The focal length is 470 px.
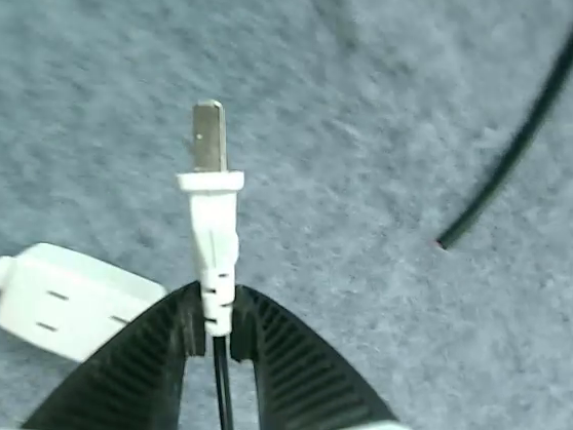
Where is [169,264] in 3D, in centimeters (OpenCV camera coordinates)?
(-4.5, 1.9, 17.6)

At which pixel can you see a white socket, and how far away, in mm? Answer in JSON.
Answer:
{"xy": [70, 299], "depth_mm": 156}

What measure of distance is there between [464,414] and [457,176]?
99 mm

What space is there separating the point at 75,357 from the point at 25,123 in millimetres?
86

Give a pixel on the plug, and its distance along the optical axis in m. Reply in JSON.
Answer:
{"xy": [211, 230], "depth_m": 0.108}

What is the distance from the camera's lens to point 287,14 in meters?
0.174

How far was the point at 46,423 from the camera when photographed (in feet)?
0.251

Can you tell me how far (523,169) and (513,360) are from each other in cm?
7.8

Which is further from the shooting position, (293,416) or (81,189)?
(81,189)

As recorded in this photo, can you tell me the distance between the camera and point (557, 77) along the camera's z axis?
0.588 feet

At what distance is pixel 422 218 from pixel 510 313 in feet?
0.179

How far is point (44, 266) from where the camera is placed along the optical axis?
0.156 m

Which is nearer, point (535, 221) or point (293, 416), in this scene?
point (293, 416)

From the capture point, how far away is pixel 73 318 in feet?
0.516

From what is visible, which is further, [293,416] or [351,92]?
[351,92]

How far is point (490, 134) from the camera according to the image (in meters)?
0.179

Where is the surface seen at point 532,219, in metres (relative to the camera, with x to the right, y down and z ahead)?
(0.095, 0.002, 0.186)

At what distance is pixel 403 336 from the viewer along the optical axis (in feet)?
0.620

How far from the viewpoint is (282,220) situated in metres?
0.177

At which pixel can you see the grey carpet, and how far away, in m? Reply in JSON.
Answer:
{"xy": [373, 55], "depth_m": 0.174}
